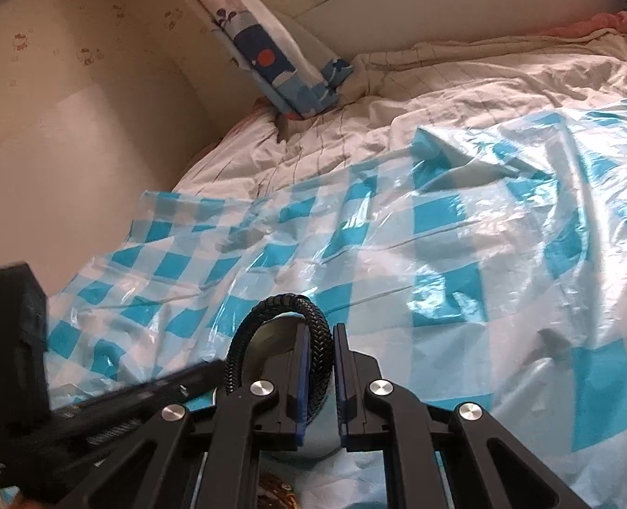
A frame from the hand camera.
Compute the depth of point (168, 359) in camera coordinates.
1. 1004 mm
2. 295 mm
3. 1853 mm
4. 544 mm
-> 2. 295 mm
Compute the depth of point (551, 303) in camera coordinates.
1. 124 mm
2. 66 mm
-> 1. 124 mm
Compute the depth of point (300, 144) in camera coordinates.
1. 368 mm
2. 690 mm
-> 2. 690 mm
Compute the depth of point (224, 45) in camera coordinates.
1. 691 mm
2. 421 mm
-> 1. 691 mm
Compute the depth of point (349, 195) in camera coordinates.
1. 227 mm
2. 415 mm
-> 2. 415 mm
